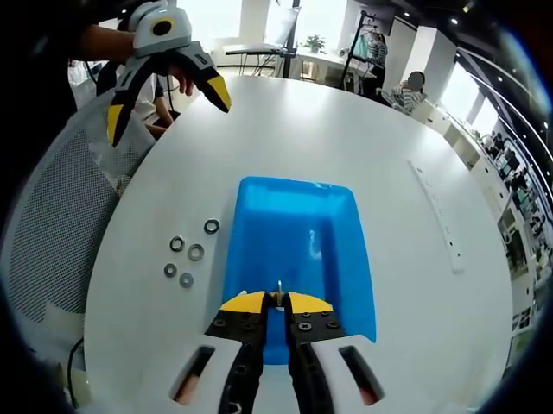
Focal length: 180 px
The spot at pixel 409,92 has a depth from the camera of 1.291 metres.
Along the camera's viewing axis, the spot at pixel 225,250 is 0.191 metres out.
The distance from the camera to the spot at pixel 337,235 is 0.204 metres.
